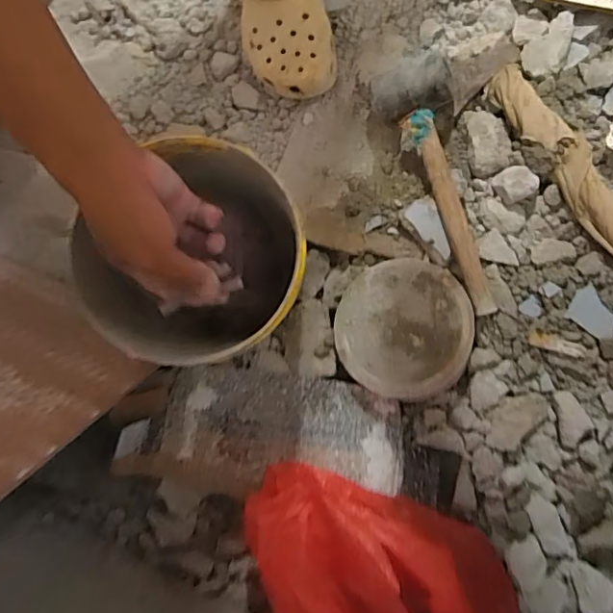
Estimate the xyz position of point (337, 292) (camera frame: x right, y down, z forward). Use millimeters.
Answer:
(40, -19, 651)

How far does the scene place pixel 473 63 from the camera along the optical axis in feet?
2.048

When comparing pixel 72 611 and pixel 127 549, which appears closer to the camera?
pixel 72 611

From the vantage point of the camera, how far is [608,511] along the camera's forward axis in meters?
0.567

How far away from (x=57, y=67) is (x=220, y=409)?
1.282ft

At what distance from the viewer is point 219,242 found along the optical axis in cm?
46.3

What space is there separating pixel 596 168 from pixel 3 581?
0.707 meters

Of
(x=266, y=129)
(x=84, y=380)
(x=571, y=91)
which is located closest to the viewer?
(x=84, y=380)

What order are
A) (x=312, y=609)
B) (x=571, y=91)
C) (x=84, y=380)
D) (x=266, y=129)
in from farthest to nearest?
(x=266, y=129), (x=571, y=91), (x=84, y=380), (x=312, y=609)

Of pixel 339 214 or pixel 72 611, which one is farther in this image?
pixel 339 214

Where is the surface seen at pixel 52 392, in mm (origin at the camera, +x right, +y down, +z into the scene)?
(-218, 72, 514)

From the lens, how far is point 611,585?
0.558 meters

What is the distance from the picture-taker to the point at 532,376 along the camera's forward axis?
58.3 centimetres

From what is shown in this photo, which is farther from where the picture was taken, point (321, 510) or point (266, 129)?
point (266, 129)

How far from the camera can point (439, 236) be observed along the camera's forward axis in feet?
1.964

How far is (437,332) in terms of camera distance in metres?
0.578

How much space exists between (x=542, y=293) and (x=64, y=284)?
0.544 metres

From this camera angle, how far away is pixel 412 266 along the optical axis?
605mm

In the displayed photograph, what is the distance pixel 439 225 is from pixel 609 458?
31.1 centimetres

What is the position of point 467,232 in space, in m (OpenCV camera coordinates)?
(0.181, -0.083, 0.583)

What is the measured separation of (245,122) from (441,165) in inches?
10.36

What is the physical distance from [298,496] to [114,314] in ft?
0.729

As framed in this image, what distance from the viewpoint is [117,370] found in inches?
21.70
